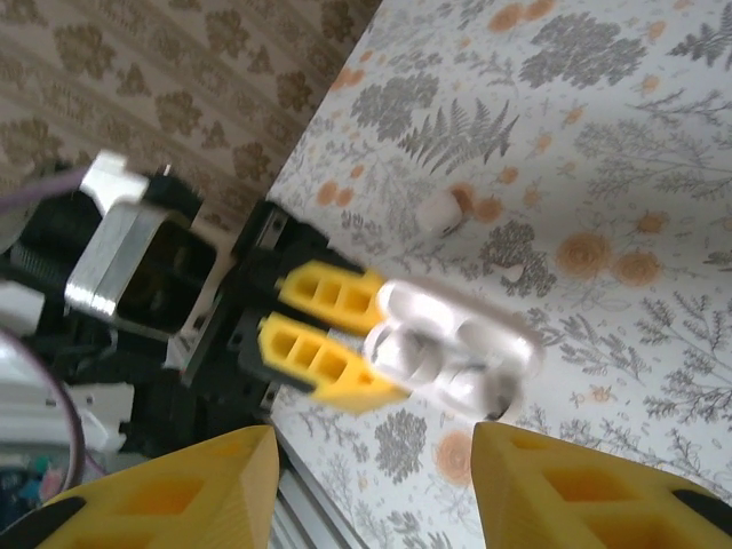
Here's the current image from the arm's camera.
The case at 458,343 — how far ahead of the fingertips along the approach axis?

approx. 0.060 m

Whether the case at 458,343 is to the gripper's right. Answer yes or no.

yes

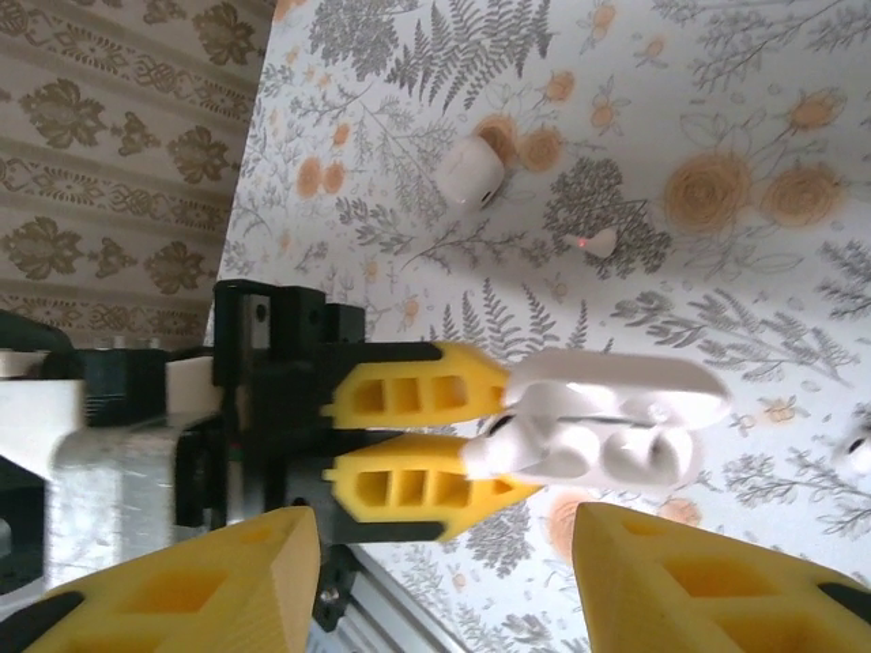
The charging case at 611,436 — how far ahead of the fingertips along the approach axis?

approx. 0.052 m

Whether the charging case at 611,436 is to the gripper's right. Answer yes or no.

yes

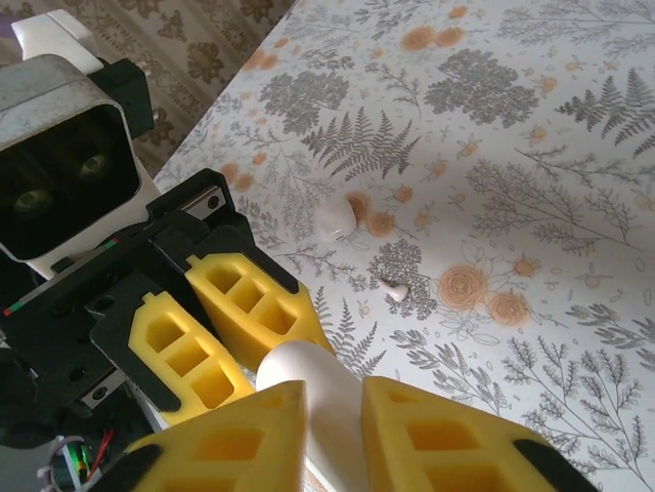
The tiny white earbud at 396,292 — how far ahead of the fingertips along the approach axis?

approx. 0.243 m

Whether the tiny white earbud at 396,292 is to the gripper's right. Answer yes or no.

yes

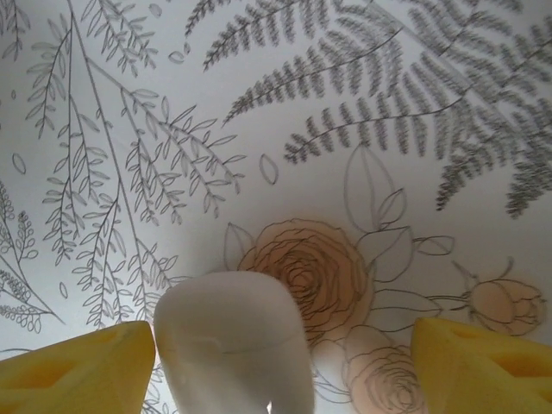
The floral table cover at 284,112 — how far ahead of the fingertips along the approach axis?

approx. 0.034 m

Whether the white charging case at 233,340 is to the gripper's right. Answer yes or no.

no

